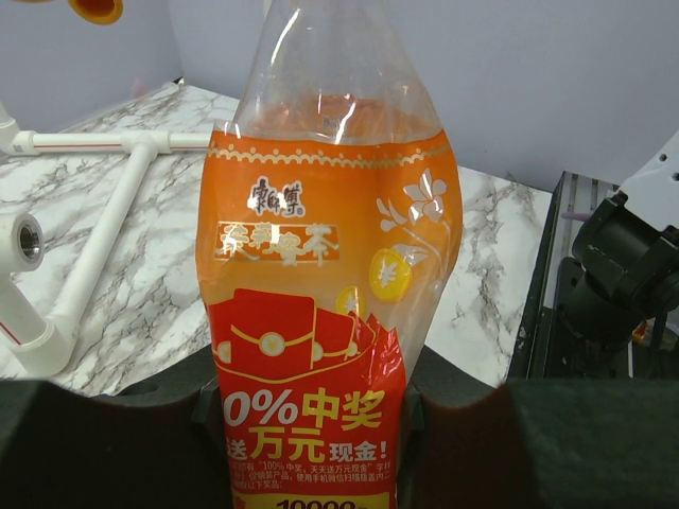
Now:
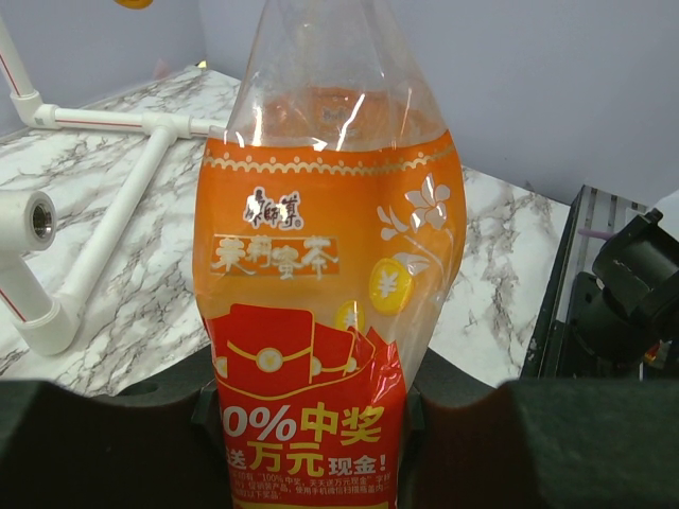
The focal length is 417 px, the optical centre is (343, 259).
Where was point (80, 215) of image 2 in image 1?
[62, 238]
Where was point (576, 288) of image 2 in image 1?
[561, 274]
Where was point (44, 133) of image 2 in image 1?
[23, 159]
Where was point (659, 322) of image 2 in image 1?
[639, 300]
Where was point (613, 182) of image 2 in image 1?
[593, 167]
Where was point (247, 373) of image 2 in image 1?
on the gripper
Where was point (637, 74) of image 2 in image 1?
[605, 59]
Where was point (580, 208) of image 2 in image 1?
[562, 194]
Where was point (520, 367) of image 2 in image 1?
[510, 355]
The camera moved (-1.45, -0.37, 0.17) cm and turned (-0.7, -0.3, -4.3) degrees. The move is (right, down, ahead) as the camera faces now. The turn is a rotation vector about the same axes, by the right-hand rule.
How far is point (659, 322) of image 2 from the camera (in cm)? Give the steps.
Match in image 1: (639, 300)
Lens distortion: small
Without the rotation = (639, 300) rotated by (0.7, 0.3, 4.3) degrees = (638, 317)
Parallax in x = 638 − 659 = -21 px
Pixels from centre = 638 − 343 = 295 px
Depth = (focal length × move right − pixels from centre × move ahead) / parallax = (417 × (-1.45) − 295 × 0.17) / (-21) = (-604.65 − 50.15) / (-21) = -654.8 / (-21) = 31.2 cm
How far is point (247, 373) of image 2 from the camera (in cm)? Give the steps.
Match in image 1: it moves with the camera, so can't triangulate
Estimated depth ≈ 7.3 cm
